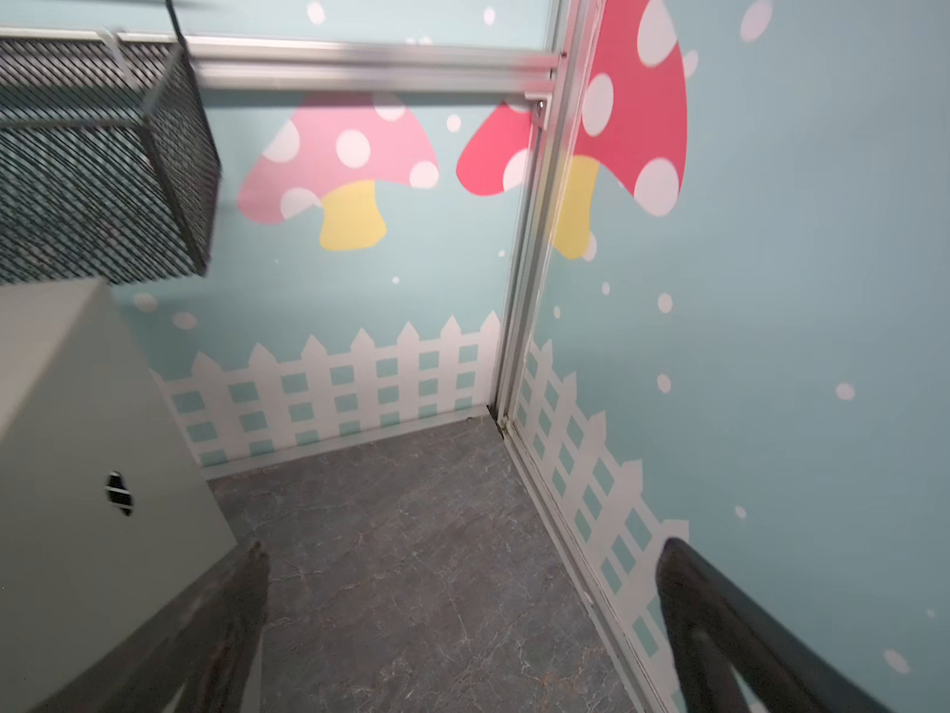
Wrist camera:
Question: How should I move — left/right, up/down — so the gripper aims at the basket at (62, 169)?
Options: left: 7.2 inches, down: 2.8 inches | right: 7.2 inches, up: 2.8 inches | right: 7.2 inches, down: 2.8 inches | left: 7.2 inches, up: 2.8 inches
Answer: left: 7.2 inches, up: 2.8 inches

Question: How far should the end effector advance along its axis to be level with the basket at (62, 169)?
Options: 5.5 inches | 3.4 inches
Answer: 5.5 inches

